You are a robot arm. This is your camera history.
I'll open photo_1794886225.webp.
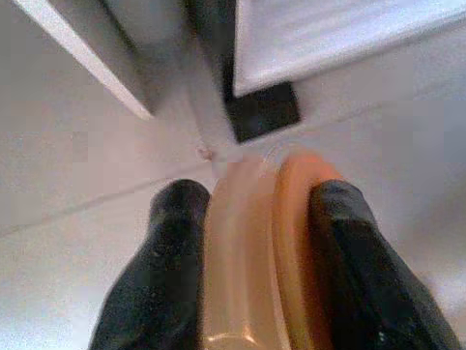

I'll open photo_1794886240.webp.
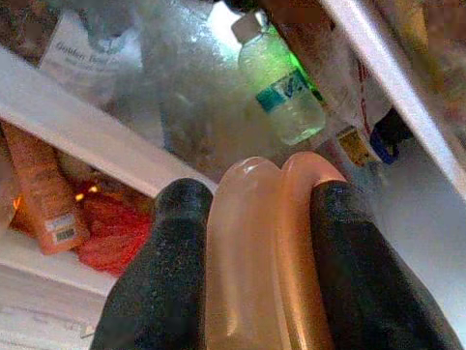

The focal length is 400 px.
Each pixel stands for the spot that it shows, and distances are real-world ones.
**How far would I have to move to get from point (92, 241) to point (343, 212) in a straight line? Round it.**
38 centimetres

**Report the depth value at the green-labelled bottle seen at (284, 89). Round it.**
42 centimetres

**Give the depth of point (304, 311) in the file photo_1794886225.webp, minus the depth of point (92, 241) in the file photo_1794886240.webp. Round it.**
-34 centimetres

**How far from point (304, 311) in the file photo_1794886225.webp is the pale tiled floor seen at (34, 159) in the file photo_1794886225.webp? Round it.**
70 centimetres

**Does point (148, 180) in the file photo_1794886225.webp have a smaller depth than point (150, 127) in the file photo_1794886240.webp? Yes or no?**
no

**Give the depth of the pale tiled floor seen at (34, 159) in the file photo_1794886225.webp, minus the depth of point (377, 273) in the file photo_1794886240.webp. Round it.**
61 centimetres

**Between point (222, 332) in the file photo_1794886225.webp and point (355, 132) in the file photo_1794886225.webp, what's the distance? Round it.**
64 centimetres

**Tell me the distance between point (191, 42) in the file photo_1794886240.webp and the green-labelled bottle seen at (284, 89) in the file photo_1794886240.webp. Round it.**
11 centimetres

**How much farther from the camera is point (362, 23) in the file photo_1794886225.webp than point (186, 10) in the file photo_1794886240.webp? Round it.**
20 centimetres

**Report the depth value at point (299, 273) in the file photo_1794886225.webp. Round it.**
8 centimetres

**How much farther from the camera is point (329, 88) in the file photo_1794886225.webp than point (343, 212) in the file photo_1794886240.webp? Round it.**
59 centimetres

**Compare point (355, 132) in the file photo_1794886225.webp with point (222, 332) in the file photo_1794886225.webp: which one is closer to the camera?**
point (222, 332) in the file photo_1794886225.webp

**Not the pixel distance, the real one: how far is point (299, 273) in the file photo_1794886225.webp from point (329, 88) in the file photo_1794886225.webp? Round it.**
63 centimetres

